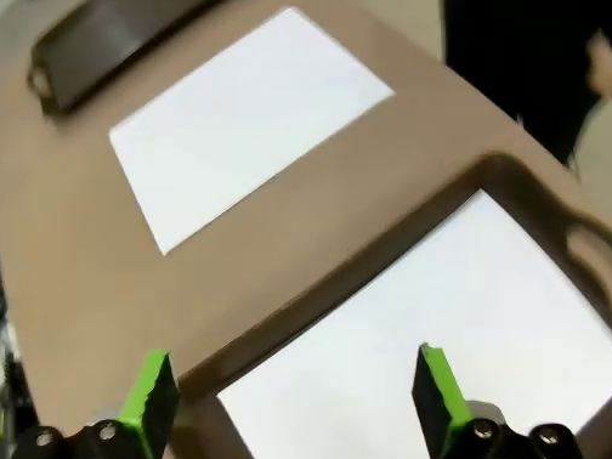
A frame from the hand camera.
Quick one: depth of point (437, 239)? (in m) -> 0.372 meters
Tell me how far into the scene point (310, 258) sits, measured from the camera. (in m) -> 0.399 meters
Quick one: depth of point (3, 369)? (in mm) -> 604 millimeters
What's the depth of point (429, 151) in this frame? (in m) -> 0.409 meters
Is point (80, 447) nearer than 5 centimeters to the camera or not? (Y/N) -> N
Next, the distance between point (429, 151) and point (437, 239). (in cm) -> 9.2 centimeters
